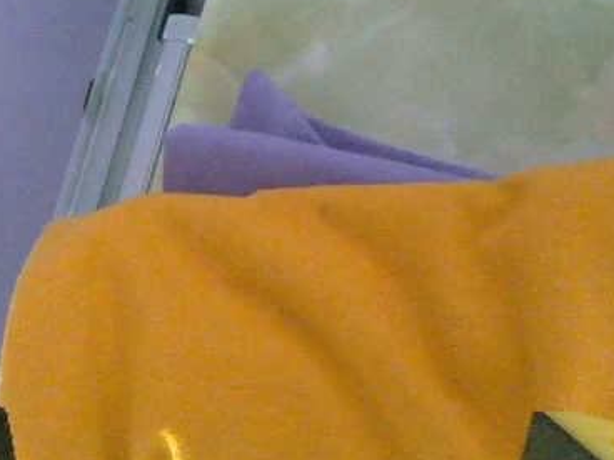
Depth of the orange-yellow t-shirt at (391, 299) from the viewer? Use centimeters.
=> 13.4 cm
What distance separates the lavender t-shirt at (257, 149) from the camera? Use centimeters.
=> 17.2 cm
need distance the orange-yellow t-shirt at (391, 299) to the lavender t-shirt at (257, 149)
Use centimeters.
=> 5.9 cm
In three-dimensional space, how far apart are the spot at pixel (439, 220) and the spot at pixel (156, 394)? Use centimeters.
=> 6.9 cm
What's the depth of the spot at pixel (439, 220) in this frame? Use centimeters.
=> 14.0 cm
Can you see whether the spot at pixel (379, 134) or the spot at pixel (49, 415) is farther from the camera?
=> The spot at pixel (379, 134)
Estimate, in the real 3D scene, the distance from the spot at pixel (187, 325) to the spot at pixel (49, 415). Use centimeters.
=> 3.5 cm
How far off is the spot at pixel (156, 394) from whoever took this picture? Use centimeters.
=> 13.4 cm
